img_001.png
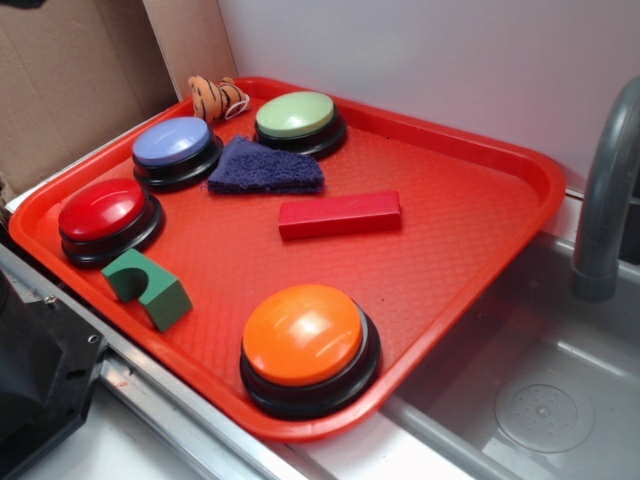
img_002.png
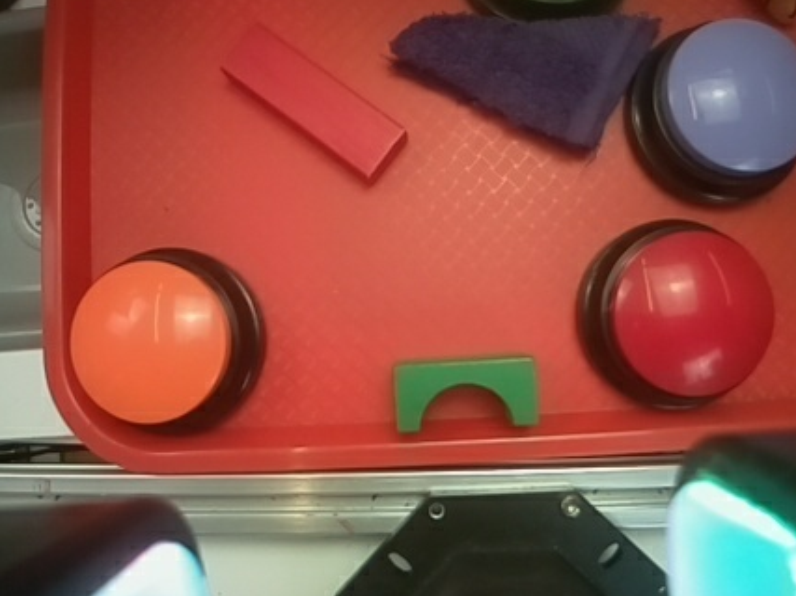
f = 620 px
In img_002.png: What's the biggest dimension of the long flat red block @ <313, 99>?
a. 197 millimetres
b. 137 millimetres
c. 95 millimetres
c
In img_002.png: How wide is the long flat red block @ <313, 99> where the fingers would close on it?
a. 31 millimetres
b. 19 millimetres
a
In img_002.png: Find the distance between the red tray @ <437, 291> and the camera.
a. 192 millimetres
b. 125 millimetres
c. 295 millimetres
c
